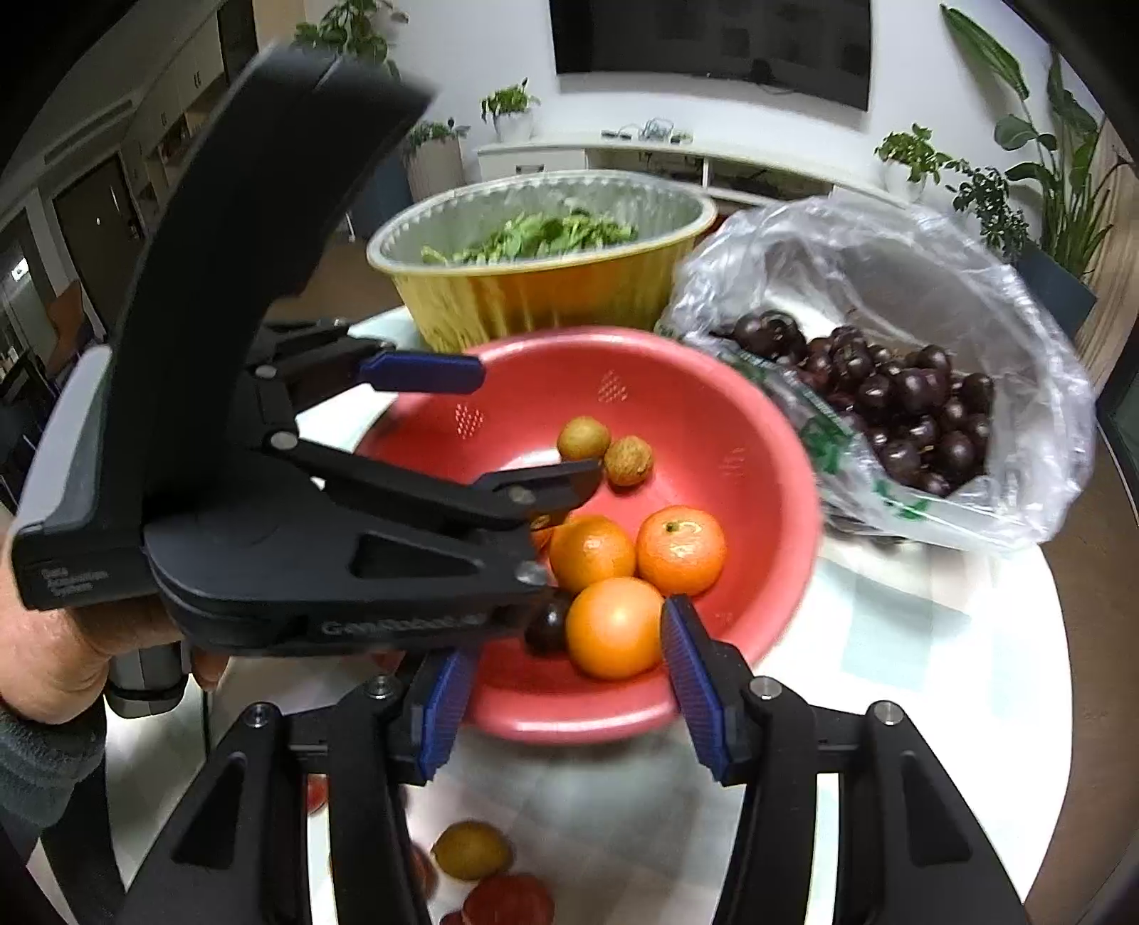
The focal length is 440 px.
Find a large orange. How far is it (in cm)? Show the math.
Position in the image: (682, 547)
Edge pixels: (636, 551), (726, 549)
Span in pixels = √((726 - 636)² + (551 - 549)²) = 90 px
Physical span ≈ 3.8 cm
Depth = focal length × physical span / span in pixels = 440 × 3.8 / 90 = 18.6 cm
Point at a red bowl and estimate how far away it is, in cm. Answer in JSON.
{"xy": [730, 457], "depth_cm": 19.4}
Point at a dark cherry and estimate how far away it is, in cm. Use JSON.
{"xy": [899, 457], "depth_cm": 17.8}
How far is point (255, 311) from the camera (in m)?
0.048
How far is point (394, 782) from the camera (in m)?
0.060
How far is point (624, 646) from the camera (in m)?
0.138
